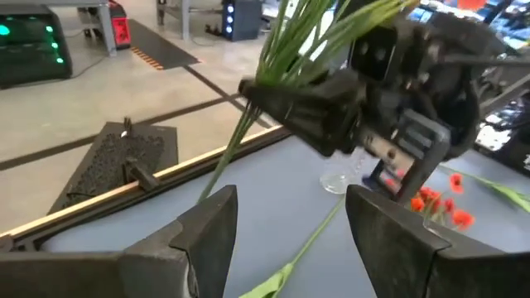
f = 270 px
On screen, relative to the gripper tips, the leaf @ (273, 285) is lower.
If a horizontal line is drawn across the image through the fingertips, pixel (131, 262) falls below it.
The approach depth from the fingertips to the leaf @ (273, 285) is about 6.5 in.
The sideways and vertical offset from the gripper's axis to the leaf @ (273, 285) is 0.1 in left and 8.7 in down.
